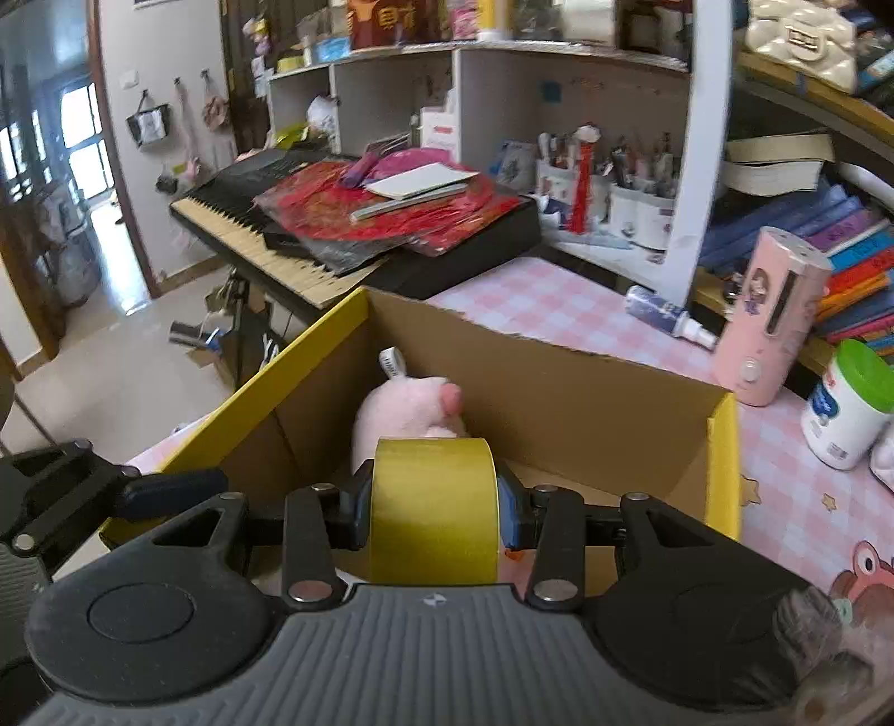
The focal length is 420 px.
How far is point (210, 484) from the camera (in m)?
0.160
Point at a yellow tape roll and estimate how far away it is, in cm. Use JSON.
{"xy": [433, 510], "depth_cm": 10.9}
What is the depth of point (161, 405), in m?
1.416
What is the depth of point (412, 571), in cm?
10.6
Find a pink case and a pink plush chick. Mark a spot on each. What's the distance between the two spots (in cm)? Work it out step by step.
Pink case: pixel (759, 346), depth ≈ 29.3 cm
Pink plush chick: pixel (405, 406), depth ≈ 23.9 cm
Gap in the image plane ≈ 31.6 cm
Depth gap = 29.3 - 23.9 = 5.4 cm
Straight-line distance = sqrt(gap in the image plane^2 + depth gap^2) = sqrt(31.6^2 + 5.4^2) = 32.1 cm
